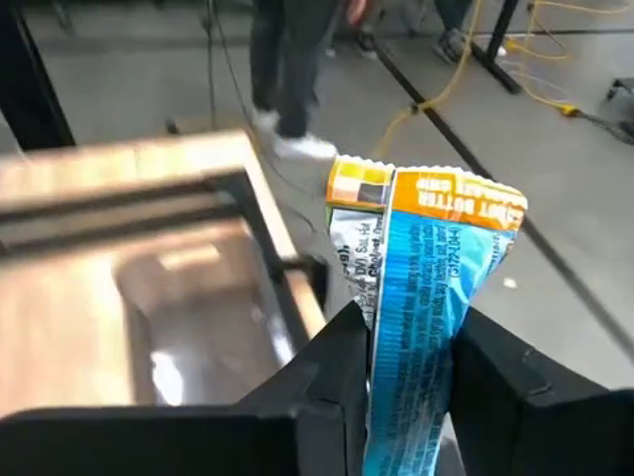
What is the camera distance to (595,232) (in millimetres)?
1964

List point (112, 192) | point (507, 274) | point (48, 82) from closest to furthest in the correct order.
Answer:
point (112, 192) → point (48, 82) → point (507, 274)

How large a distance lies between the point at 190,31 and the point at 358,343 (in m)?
3.238

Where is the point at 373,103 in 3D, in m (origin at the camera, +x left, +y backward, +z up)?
(-0.344, -2.579, 0.812)

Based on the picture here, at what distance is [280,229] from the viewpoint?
57.6cm

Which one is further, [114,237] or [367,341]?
[114,237]

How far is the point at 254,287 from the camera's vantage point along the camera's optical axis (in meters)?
0.522

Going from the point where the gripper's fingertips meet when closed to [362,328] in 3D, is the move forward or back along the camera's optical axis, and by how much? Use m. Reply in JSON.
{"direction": "back", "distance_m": 0.023}

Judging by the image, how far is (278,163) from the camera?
2122 millimetres

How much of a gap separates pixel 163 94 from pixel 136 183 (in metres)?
1.943

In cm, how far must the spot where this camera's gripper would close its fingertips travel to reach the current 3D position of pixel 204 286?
43.9

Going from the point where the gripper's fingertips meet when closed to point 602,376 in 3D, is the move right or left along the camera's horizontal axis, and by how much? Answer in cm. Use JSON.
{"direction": "right", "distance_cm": 101.0}

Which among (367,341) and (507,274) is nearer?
(367,341)

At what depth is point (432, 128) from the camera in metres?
2.462

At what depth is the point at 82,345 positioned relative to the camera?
0.463m

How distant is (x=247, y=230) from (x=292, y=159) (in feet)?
5.327

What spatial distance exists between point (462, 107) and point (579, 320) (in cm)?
157.4

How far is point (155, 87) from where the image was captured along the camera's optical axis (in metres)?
2.388

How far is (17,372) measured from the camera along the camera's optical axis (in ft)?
1.448

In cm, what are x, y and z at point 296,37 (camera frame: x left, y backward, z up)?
(8.3, -182.1, 84.4)

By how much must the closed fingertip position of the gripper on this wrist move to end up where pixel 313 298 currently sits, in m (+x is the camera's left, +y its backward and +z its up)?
(0.024, -0.402, -0.052)

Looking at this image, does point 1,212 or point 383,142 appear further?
point 383,142

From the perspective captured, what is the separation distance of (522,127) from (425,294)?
2.873 meters

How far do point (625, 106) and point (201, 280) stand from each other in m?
3.456

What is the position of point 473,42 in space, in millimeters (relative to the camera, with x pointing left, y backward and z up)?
(-1235, -3266, 1538)

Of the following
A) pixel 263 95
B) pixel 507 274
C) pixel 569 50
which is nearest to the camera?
pixel 507 274

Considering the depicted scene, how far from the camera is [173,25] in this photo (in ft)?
9.589
